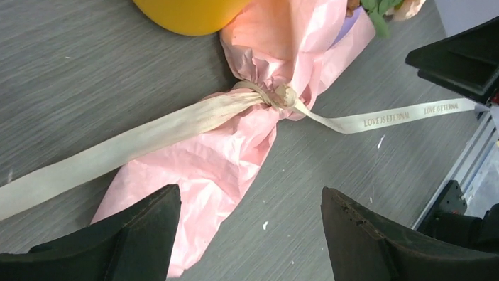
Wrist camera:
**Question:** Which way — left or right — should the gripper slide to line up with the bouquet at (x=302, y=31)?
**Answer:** right

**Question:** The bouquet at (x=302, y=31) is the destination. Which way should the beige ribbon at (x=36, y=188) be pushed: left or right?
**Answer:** right

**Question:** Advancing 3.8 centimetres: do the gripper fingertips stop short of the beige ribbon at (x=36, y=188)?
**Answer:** Yes

